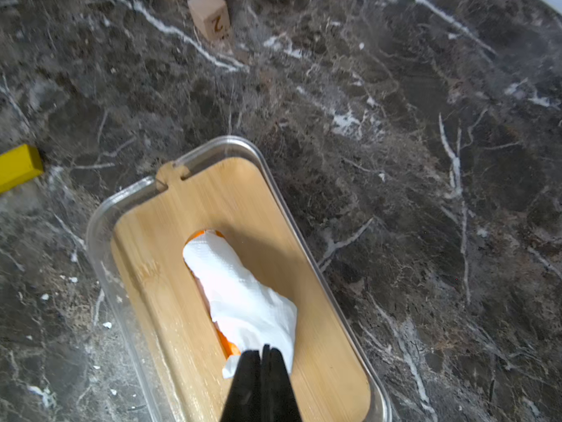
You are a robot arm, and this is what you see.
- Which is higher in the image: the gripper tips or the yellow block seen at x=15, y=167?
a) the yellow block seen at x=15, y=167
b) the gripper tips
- a)
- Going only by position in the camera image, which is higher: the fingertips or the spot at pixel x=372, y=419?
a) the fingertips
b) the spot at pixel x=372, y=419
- a)
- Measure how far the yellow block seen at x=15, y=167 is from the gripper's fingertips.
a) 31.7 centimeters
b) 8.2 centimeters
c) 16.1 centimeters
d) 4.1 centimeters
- a)
